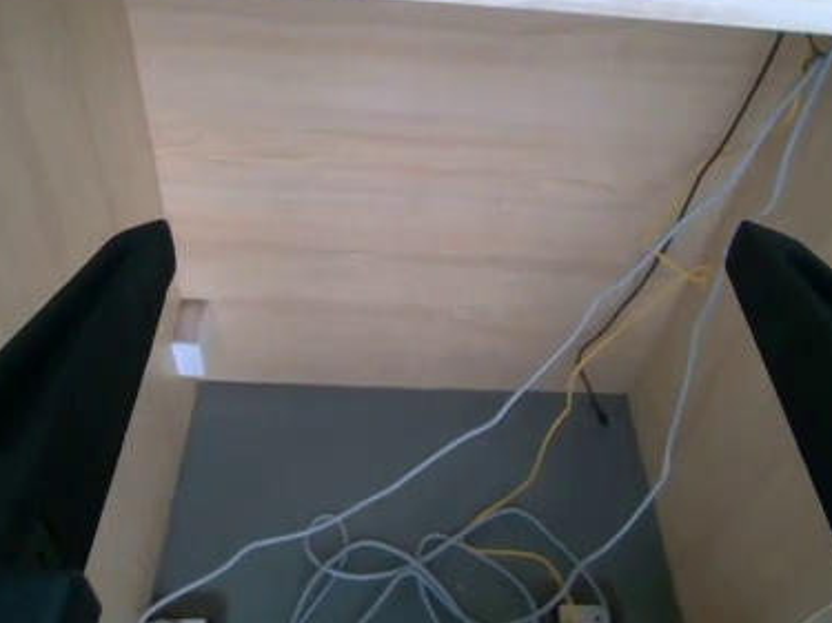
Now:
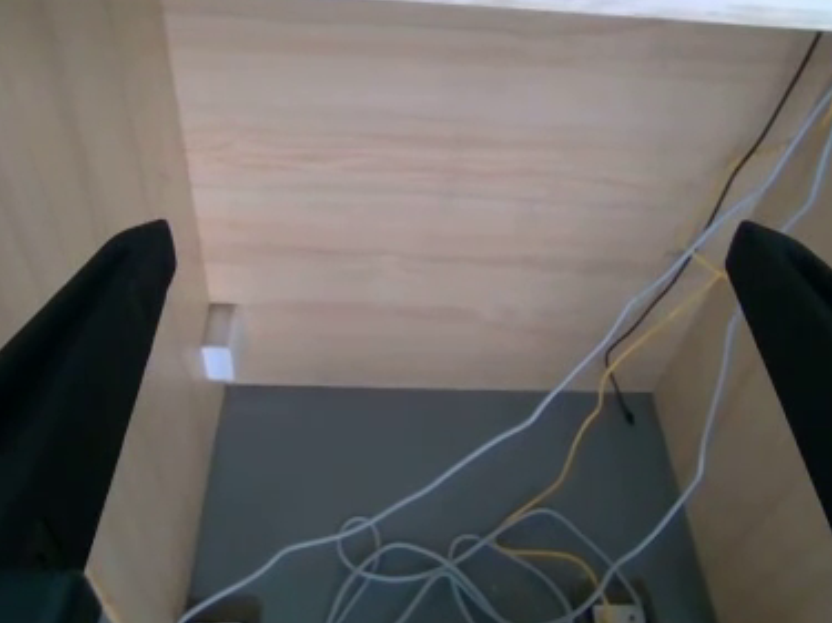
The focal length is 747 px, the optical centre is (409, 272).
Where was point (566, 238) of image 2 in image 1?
[536, 237]
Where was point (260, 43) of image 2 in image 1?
[224, 39]
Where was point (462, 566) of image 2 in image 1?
[429, 564]
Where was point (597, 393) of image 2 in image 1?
[567, 393]
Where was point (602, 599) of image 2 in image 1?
[567, 599]
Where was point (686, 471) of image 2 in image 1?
[654, 471]
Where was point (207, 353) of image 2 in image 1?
[177, 349]
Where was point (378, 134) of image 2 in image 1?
[344, 131]
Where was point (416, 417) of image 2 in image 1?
[388, 416]
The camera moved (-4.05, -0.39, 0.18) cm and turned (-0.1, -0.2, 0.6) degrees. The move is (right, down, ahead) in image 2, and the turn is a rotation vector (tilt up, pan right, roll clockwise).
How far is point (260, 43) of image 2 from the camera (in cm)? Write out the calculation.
Match in image 1: (224, 39)
Lens distortion: small
Without the rotation = (224, 39) rotated by (0.1, 0.2, -0.6) degrees = (224, 40)
Shift in x = 224 - 260 = -36 px
Pixels from centre = 224 - 409 = -185 px
Depth = (focal length * move right - pixels from centre * move ahead) / shift = (747 * (-4.05) - (-185) * 0.18) / (-36) = (-3025.35 - (-33.3)) / (-36) = -2992.05 / (-36) = 83.1 cm
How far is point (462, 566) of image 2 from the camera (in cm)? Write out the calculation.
Match in image 1: (429, 564)
Lens distortion: small
Without the rotation = (429, 564) rotated by (0.1, 0.2, -0.6) degrees = (435, 562)
Shift in x = 435 - 462 = -27 px
Pixels from centre = 435 - 409 = 26 px
Depth = (focal length * move right - pixels from centre * move ahead) / shift = (747 * (-4.05) - 26 * 0.18) / (-27) = (-3025.35 - 4.68) / (-27) = -3030.03 / (-27) = 112.2 cm
